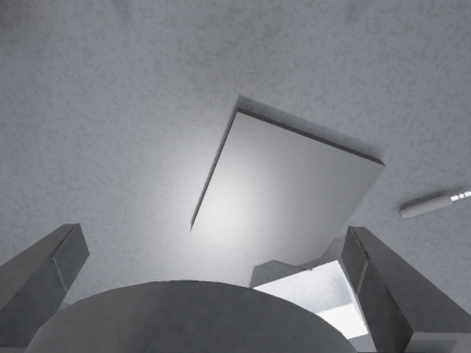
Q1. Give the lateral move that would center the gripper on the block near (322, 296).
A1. right: 7.5 cm

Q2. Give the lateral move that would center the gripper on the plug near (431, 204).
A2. right: 14.9 cm

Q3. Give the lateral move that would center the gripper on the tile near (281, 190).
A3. right: 4.0 cm

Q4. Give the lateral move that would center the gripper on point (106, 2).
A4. left: 6.2 cm

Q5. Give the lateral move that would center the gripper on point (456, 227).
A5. right: 18.0 cm

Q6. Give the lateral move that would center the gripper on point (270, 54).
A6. right: 2.8 cm

